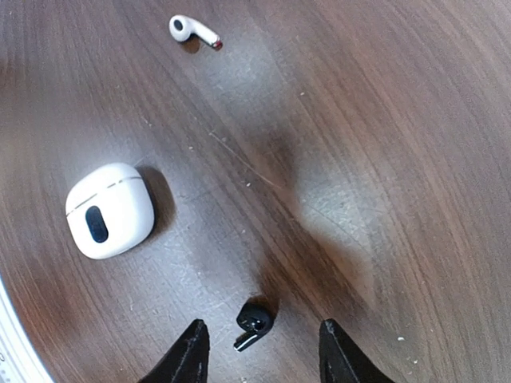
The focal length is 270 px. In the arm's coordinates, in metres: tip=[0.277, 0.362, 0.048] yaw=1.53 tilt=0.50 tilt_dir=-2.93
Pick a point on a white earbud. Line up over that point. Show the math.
White earbud: pixel (184, 27)
Where the gripper would land: (273, 303)
Error right in the image ≈ -0.043 m
Error up in the image ≈ 0.145 m
Image right, in the arm's axes = (cos(yaw), sin(yaw)) = (cos(1.53), sin(1.53)) = (0.041, 0.999)
Image up, in the arm's axes = (-sin(yaw), cos(yaw)) = (-0.999, 0.041)
Move = error right × image right + error up × image up = -0.043 × (0.041, 0.999) + 0.145 × (-0.999, 0.041) = (-0.147, -0.037) m
Goal = tip + move = (0.277, 0.362) + (-0.147, -0.037) = (0.130, 0.325) m
Distance to move = √((-0.147)² + (-0.037)²) = 0.152 m
Lined up before moving (within 0.02 m)? 0.152 ≥ 0.02, so no
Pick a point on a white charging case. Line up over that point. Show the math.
White charging case: pixel (108, 205)
Where the gripper would land: (273, 303)
Error right in the image ≈ -0.075 m
Error up in the image ≈ 0.050 m
Image right, in the arm's axes = (cos(yaw), sin(yaw)) = (cos(1.53), sin(1.53)) = (0.041, 0.999)
Image up, in the arm's axes = (-sin(yaw), cos(yaw)) = (-0.999, 0.041)
Move = error right × image right + error up × image up = -0.075 × (0.041, 0.999) + 0.050 × (-0.999, 0.041) = (-0.053, -0.073) m
Goal = tip + move = (0.277, 0.362) + (-0.053, -0.073) = (0.224, 0.289) m
Distance to move = √((-0.053)² + (-0.073)²) = 0.090 m
Lined up before moving (within 0.02 m)? 0.090 ≥ 0.02, so no
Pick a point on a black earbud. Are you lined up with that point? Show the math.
Black earbud: pixel (256, 319)
Where the gripper would land: (273, 303)
Error right in the image ≈ -0.007 m
Error up in the image ≈ -0.005 m
Image right, in the arm's axes = (cos(yaw), sin(yaw)) = (cos(1.53), sin(1.53)) = (0.041, 0.999)
Image up, in the arm's axes = (-sin(yaw), cos(yaw)) = (-0.999, 0.041)
Move = error right × image right + error up × image up = -0.007 × (0.041, 0.999) + (-0.005) × (-0.999, 0.041) = (0.005, -0.007) m
Goal = tip + move = (0.277, 0.362) + (0.005, -0.007) = (0.282, 0.355) m
Distance to move = √(0.005² + (-0.007)²) = 0.009 m
Lined up (within 0.02 m)? 0.009 < 0.02, so yes
